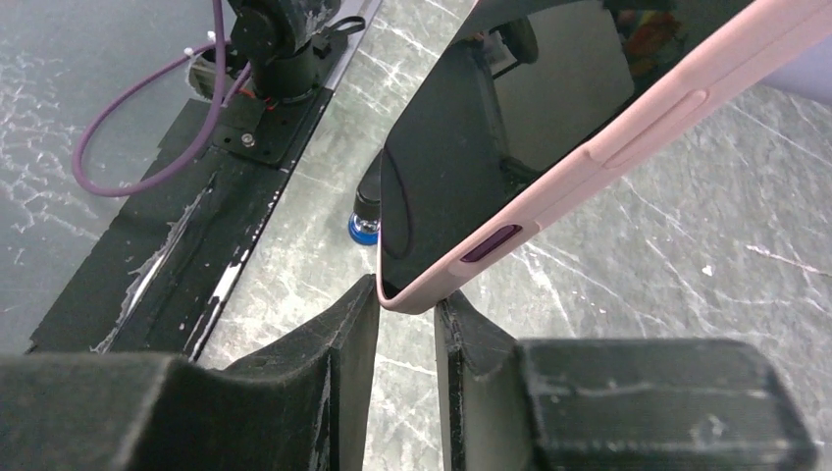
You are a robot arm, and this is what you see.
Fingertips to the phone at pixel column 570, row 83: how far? approx. 91 millimetres
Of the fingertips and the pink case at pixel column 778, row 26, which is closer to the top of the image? the pink case at pixel column 778, row 26
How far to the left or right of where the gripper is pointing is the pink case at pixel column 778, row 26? 50 millimetres right
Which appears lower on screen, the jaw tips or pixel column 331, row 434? pixel column 331, row 434
